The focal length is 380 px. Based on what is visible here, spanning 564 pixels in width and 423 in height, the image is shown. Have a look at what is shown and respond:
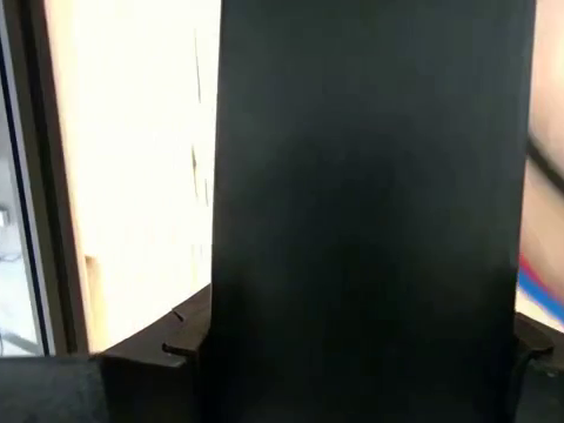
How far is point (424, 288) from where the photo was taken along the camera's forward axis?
0.203ft

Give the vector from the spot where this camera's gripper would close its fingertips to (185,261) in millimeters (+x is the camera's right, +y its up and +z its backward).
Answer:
(-65, -5, -86)

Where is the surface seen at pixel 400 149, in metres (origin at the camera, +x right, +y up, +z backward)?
(0.019, 0.010, -0.062)

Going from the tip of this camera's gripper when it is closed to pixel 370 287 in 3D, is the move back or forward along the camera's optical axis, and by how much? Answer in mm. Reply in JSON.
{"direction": "back", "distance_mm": 46}

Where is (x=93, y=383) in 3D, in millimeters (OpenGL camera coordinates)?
(-17, -16, -36)

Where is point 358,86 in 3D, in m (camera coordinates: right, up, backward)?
(0.013, 0.021, -0.062)

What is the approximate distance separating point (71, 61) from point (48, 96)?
26 mm

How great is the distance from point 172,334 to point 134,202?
155 mm

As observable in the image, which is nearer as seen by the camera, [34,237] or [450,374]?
[450,374]

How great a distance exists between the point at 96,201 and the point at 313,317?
194 mm

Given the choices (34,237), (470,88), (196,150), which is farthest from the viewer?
(34,237)

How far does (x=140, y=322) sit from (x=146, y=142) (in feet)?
0.335

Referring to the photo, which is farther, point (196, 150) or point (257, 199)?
point (196, 150)

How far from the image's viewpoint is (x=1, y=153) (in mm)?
1903

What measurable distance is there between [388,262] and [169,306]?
16.9 centimetres

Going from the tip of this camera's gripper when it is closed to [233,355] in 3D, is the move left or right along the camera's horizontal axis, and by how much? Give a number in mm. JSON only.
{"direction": "left", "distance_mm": 26}

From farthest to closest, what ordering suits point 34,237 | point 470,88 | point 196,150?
point 34,237, point 196,150, point 470,88

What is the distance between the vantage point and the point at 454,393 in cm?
6.3

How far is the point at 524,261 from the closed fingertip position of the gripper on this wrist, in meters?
0.061

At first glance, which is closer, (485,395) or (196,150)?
(485,395)

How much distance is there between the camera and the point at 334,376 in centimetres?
6.5

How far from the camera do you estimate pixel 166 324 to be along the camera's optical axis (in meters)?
0.069

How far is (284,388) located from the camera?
0.067m

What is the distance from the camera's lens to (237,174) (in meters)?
0.067

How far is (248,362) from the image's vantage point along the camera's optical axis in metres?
0.067

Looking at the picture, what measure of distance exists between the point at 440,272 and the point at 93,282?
0.750 ft

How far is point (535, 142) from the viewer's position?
0.109 meters
